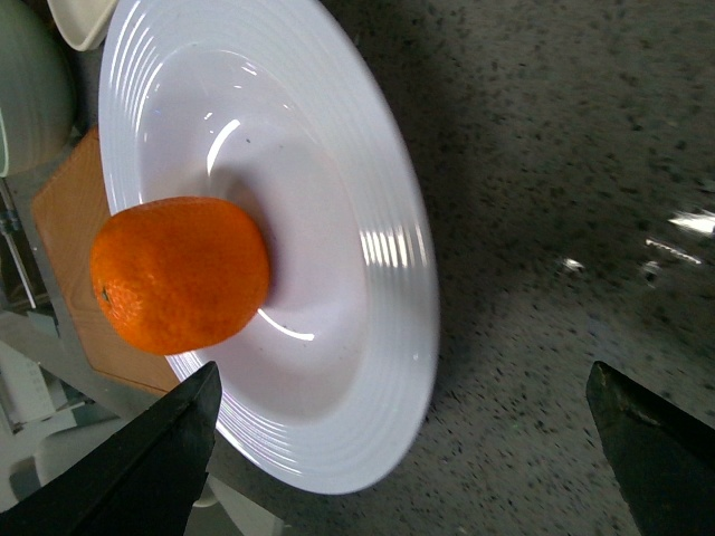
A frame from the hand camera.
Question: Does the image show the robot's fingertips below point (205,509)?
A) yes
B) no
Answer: B

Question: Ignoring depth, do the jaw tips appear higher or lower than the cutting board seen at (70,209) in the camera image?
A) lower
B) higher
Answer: A

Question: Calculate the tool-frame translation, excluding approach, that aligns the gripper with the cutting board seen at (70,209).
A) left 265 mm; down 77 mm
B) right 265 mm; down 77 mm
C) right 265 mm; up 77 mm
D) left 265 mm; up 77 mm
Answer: A

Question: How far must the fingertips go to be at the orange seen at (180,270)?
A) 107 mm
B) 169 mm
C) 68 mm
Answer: A

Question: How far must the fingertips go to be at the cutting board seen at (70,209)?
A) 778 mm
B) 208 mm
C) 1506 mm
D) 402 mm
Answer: D

